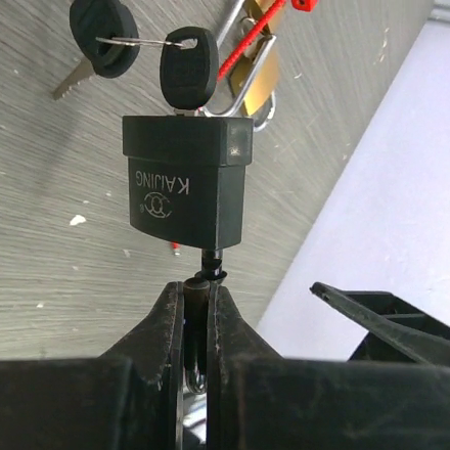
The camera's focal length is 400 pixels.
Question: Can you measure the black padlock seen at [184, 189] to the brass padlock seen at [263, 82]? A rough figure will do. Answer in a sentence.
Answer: The vector from the black padlock seen at [184, 189] to the brass padlock seen at [263, 82] has a length of 0.21 m.

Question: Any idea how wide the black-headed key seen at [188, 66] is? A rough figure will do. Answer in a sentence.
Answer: A grasp on the black-headed key seen at [188, 66] requires a jaw opening of about 0.02 m.

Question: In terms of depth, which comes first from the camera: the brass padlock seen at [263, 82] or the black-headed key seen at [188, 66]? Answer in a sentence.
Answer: In the comparison between the brass padlock seen at [263, 82] and the black-headed key seen at [188, 66], the closer to the camera is the black-headed key.

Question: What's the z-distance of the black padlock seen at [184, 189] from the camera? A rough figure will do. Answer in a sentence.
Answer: The camera is separated from the black padlock seen at [184, 189] by 0.14 m.

